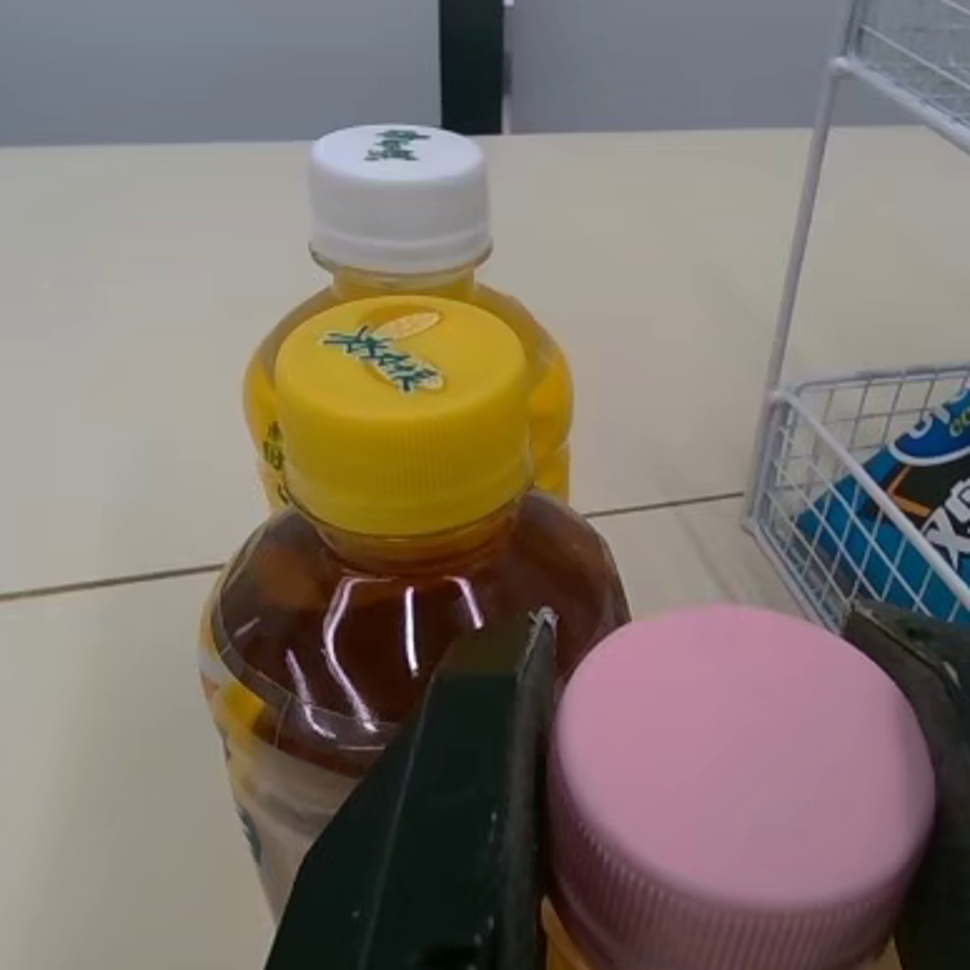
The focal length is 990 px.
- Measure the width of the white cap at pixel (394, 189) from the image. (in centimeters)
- ~2.9 cm
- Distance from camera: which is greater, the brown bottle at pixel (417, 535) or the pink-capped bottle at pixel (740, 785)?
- The brown bottle
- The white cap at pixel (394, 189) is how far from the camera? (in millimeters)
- ~155 mm
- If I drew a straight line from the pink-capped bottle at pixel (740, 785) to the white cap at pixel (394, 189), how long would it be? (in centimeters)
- ~11.8 cm
